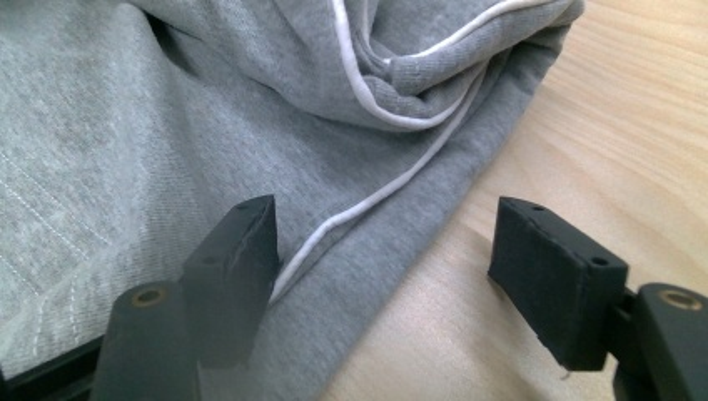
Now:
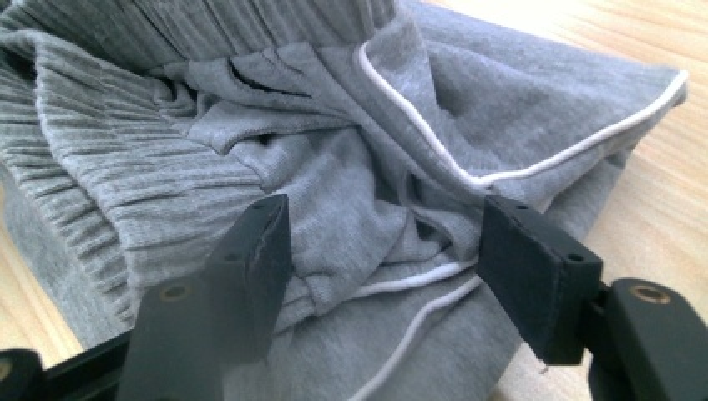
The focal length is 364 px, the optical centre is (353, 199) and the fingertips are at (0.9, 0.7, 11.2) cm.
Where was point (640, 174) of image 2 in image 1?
[549, 104]
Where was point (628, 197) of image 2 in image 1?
[537, 125]
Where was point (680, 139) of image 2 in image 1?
[585, 73]
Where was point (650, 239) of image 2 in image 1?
[555, 161]
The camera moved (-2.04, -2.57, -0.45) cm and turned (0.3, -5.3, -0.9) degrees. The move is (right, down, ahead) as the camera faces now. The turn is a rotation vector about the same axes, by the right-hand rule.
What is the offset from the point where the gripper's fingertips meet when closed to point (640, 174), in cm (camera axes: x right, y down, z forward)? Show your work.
Same point in image 1: (549, 104)
Lens distortion: small
With the camera's turn undone = (549, 104) rotated by (-0.3, 5.3, 0.9) degrees = (596, 104)
Disparity in y = 104 − 174 = -70 px
Pixels from centre = 104 − 199 = -95 px
Depth = (focal length × move down − pixels from centre × move ahead) / disparity = (364 × (-2.57) − (-95) × (-0.45)) / (-70) = (-935.48 − 42.75) / (-70) = -978.23 / (-70) = 14.0 cm
Right of the camera ≈ 11.2 cm
Down from the camera ≈ -1.0 cm
From the fingertips = (right, down, depth) − fingertips = (11.2, -1.0, 14.0) − (0.9, 0.7, 11.2) = (10.3, -1.7, 2.8) cm
Would the fingertips close on that exact spot? no
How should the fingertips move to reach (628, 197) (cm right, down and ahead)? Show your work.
Same point in image 1: (537, 125)
Lens distortion: small
With the camera's turn undone = (537, 125) rotated by (-0.3, 5.3, 0.9) degrees = (582, 126)
Disparity in y = 126 − 197 = -71 px
Pixels from centre = 126 − 199 = -73 px
Depth = (focal length × move down − pixels from centre × move ahead) / disparity = (364 × (-2.57) − (-73) × (-0.45)) / (-71) = (-935.48 − 32.85) / (-71) = -968.33 / (-71) = 13.6 cm
Right of the camera = (x − centre x) × depth / focal length = (628 − 353) × 13.6 / 364 = 10.3 cm
Down from the camera = (y − centre y) × depth / focal length = (197 − 199) × 13.6 / 364 = -0.1 cm
From the fingertips = (right, down, depth) − fingertips = (10.3, -0.1, 13.6) − (0.9, 0.7, 11.2) = (9.4, -0.8, 2.4) cm
Would the fingertips close on that exact spot? no
